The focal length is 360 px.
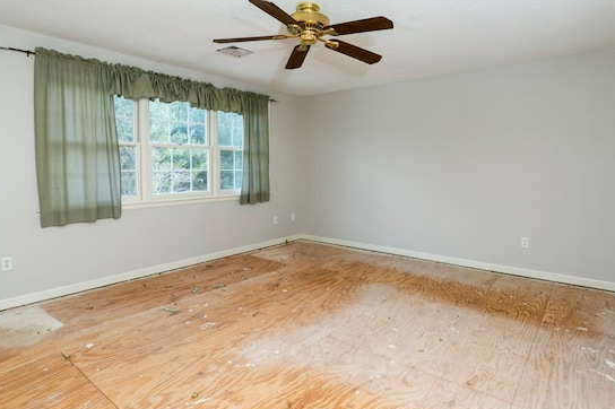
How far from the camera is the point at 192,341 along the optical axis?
8.68 ft

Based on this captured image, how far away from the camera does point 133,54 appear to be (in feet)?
12.7

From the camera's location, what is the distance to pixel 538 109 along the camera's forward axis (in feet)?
13.8

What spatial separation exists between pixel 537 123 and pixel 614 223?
130 cm

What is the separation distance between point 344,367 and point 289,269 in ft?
7.52

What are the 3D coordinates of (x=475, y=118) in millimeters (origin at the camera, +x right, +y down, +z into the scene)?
(2103, -1087, 4617)

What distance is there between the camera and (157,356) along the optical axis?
7.96 feet

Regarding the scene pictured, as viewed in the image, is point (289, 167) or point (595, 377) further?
point (289, 167)

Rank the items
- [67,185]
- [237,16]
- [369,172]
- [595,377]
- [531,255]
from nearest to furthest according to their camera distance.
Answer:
[595,377], [237,16], [67,185], [531,255], [369,172]

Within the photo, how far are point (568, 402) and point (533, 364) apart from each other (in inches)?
15.7

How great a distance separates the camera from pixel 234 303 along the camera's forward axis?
3.40 metres

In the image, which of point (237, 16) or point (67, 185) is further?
point (67, 185)

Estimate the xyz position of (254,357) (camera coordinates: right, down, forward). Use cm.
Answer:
(-36, 104, 244)

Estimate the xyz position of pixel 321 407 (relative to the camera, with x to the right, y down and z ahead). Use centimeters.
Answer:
(7, 110, 195)

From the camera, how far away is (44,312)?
3.11 m

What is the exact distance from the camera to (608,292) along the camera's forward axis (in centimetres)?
386

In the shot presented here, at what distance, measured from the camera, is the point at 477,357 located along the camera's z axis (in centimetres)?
250

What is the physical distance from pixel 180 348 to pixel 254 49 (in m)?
2.86

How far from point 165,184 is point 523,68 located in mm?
4442

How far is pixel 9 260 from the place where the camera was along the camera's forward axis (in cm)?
317

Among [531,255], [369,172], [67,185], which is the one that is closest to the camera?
[67,185]

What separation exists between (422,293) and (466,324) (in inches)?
29.9
